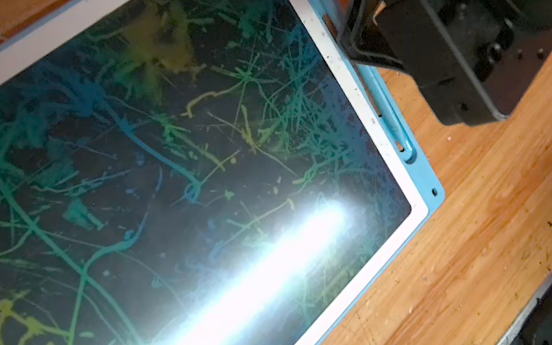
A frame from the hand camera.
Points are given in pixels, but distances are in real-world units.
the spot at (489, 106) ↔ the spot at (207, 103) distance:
12.1 centimetres
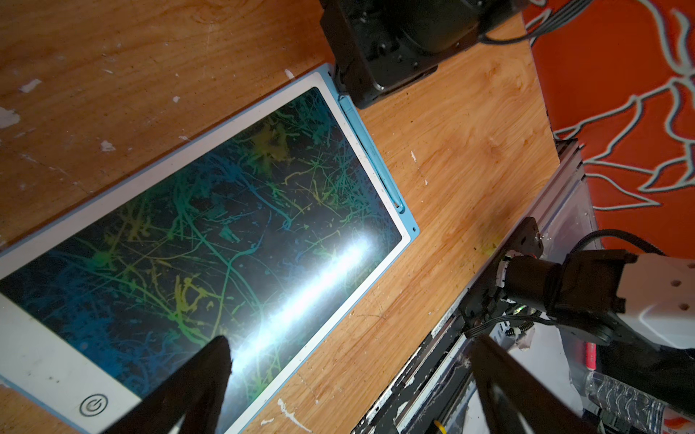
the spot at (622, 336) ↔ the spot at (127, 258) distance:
43.6 centimetres
